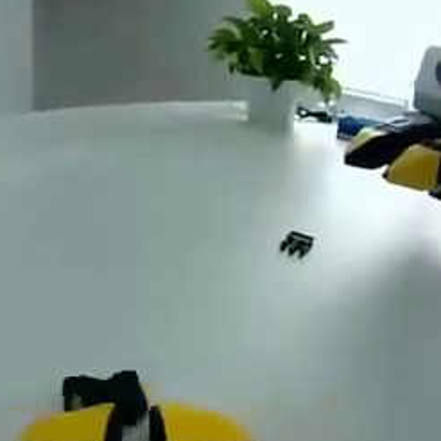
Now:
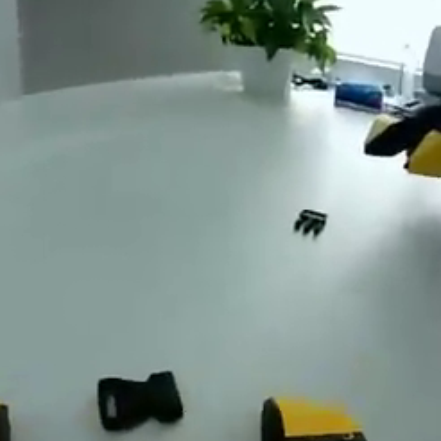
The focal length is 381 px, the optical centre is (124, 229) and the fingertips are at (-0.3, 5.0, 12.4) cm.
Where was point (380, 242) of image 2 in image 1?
[370, 267]
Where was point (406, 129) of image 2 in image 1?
[389, 143]
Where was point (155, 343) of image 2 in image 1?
[128, 346]
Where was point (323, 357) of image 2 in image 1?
[297, 375]
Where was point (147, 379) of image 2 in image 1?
[111, 377]
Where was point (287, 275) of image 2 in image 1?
[271, 294]
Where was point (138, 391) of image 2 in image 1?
[102, 390]
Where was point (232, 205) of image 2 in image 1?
[220, 224]
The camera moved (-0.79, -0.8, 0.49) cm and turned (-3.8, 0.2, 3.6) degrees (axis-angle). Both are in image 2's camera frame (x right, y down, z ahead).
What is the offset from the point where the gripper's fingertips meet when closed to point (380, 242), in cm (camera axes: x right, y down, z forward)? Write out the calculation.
Same point in image 1: (370, 267)
Lens distortion: too large to triangulate
Depth by eye: about 23.0 cm
Right of the camera: about 18.6 cm
Down from the camera: about 1.0 cm
Offset = (right, down, depth) - fingertips = (18.6, 1.0, 23.0) - (-0.3, 5.0, 12.4) = (18.9, -4.0, 10.6) cm
Would closing now pinch that exact spot? no
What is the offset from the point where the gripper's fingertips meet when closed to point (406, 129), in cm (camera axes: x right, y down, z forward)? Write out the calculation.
Same point in image 1: (389, 143)
Lens distortion: too large to triangulate
Depth by eye: about 22.4 cm
Right of the camera: about 21.4 cm
Down from the camera: about -7.6 cm
Offset = (right, down, depth) - fingertips = (21.4, -7.6, 22.4) - (-0.3, 5.0, 12.4) = (21.7, -12.6, 10.0) cm
Would closing now pinch that exact spot? no
